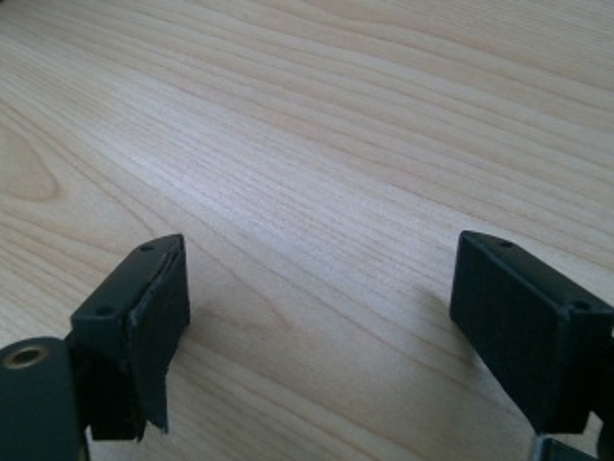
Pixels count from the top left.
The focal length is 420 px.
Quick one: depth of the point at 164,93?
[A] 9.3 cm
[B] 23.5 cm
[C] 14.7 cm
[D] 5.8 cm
[C]
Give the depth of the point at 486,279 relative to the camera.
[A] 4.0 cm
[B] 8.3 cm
[B]
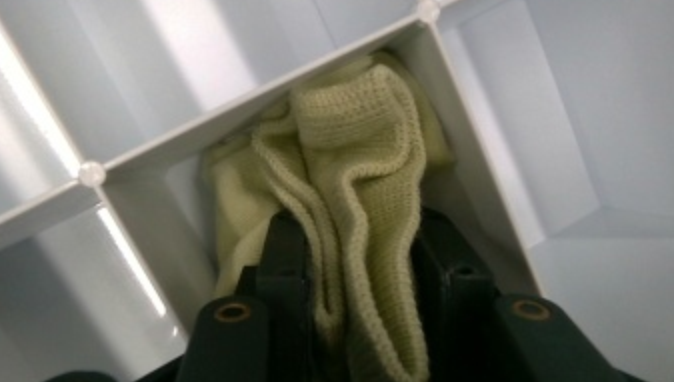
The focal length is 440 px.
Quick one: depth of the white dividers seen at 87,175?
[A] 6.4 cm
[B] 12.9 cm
[A]
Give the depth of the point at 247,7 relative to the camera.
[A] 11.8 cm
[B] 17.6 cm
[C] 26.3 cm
[A]
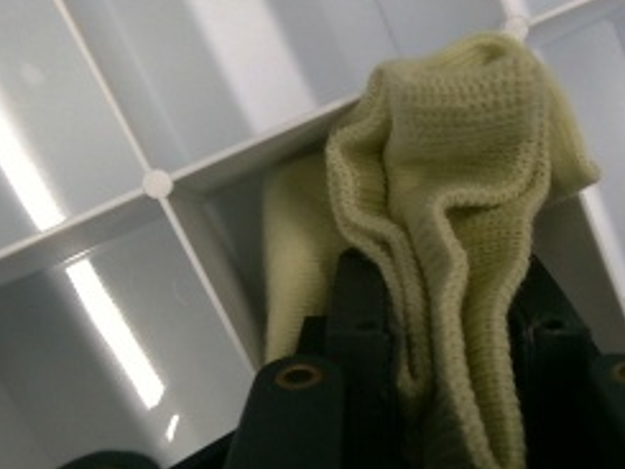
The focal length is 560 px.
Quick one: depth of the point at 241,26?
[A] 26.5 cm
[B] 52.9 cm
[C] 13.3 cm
[C]
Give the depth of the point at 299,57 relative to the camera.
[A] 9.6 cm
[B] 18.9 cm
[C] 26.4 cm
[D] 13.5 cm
[D]
